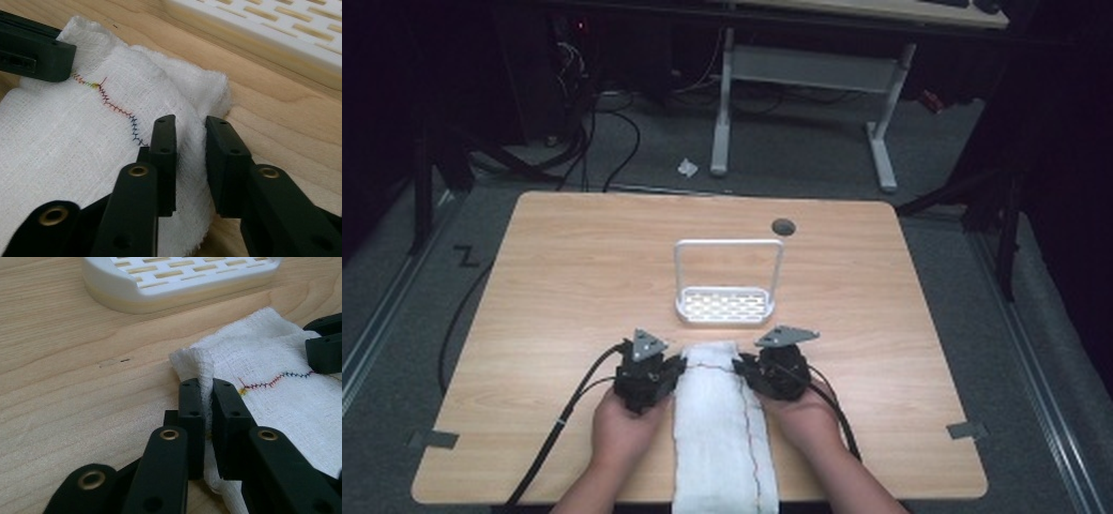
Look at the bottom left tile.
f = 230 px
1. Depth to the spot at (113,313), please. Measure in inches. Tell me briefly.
Around 5.7 inches.
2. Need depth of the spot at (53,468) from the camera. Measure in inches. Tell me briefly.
Roughly 3.6 inches.
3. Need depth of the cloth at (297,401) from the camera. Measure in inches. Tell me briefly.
Looks like 4.7 inches.
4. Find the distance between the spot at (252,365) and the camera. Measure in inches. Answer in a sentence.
It's 4.9 inches away.
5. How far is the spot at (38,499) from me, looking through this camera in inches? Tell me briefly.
Depth: 3.4 inches.
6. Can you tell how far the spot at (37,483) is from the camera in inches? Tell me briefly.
3.5 inches.
